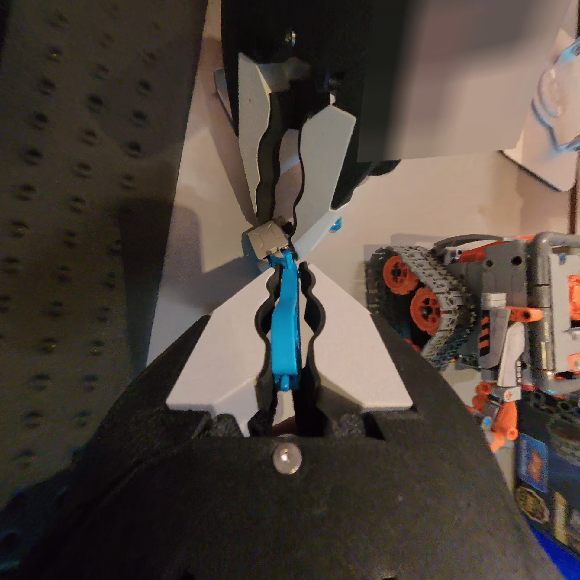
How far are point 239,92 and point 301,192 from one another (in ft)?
0.19

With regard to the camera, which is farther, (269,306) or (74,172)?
(74,172)

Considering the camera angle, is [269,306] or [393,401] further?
[269,306]

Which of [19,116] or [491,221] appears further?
[491,221]

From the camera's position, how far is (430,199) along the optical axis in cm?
26.7

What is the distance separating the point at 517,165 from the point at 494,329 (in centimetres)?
30.2

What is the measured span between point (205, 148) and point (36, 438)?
0.22 meters

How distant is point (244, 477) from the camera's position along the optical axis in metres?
0.05

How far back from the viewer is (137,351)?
0.16m

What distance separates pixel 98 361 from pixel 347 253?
0.21 metres

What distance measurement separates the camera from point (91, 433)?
0.15 m

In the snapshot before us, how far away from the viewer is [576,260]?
0.16m

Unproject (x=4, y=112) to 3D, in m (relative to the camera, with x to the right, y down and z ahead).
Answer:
(-0.162, -0.101, 0.138)

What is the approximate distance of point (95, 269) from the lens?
152mm

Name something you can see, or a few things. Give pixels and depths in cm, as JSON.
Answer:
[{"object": "black pegboard", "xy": [62, 188], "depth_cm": 14.7}]

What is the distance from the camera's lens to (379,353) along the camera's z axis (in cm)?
7.8

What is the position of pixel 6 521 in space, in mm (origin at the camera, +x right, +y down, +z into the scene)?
(-157, 128, 134)

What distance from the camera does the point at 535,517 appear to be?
276 millimetres
